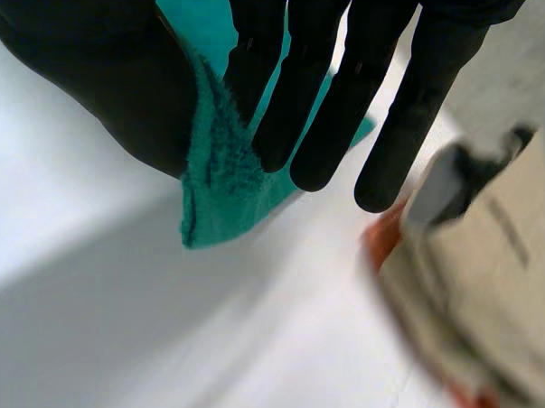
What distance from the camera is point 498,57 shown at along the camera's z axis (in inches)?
21.74

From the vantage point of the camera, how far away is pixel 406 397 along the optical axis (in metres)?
0.273

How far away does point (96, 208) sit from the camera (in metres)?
0.204

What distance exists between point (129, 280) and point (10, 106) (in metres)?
0.124

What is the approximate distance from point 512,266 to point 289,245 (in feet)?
0.481

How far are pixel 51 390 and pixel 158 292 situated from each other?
0.066 meters

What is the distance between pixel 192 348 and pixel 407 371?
183 mm

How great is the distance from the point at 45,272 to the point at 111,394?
0.069 m

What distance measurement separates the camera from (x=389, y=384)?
0.886 ft

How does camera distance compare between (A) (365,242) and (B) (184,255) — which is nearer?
(B) (184,255)

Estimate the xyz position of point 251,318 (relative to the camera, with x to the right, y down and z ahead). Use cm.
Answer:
(-1.3, 7.4, 23.0)

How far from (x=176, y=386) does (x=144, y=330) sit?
1.34 inches

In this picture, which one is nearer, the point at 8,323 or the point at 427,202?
the point at 8,323

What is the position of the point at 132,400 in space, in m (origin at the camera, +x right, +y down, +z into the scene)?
(-0.069, 0.097, 0.174)

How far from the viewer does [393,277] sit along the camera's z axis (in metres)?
0.281

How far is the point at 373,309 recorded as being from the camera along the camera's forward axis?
0.970 ft

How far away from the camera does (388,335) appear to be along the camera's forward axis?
29.2 cm

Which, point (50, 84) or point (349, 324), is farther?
point (349, 324)

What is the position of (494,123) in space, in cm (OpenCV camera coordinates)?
(36.9, -13.4, 59.3)

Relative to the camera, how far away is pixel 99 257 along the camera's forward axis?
0.194 meters

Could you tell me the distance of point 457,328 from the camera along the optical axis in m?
0.230

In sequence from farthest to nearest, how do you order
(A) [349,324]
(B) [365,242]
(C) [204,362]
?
(B) [365,242]
(A) [349,324]
(C) [204,362]

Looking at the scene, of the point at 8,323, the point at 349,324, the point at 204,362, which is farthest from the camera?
the point at 349,324
